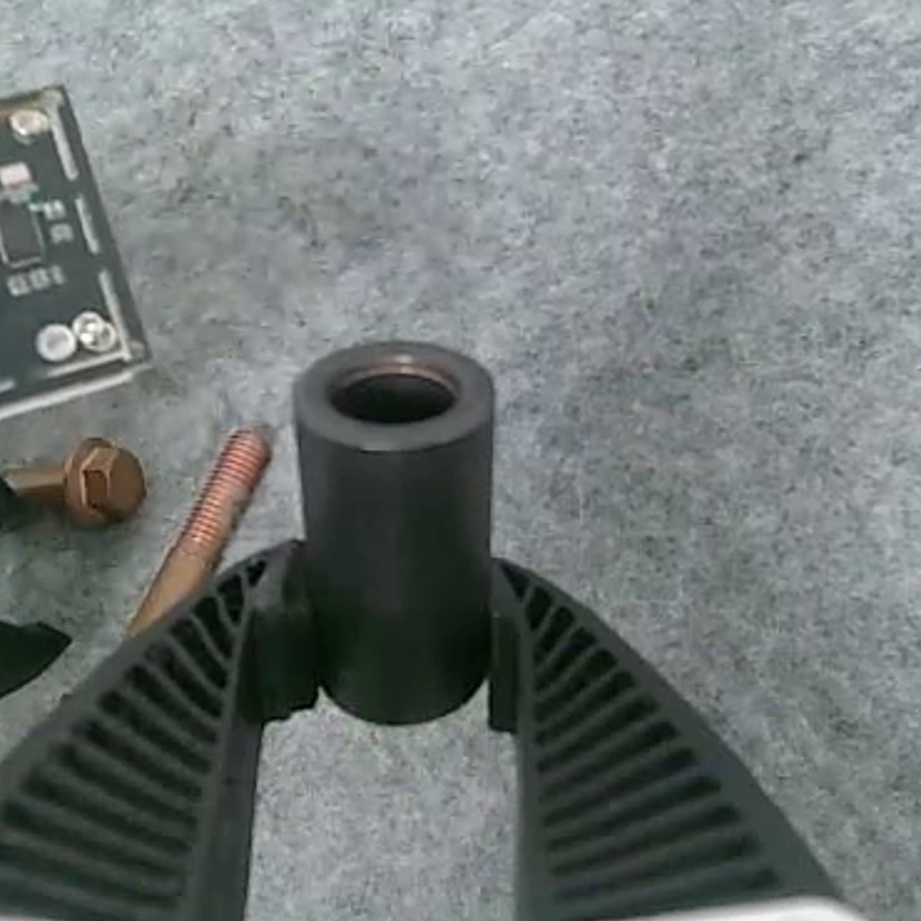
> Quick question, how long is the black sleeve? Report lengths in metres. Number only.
0.043
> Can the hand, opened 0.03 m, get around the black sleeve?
Yes
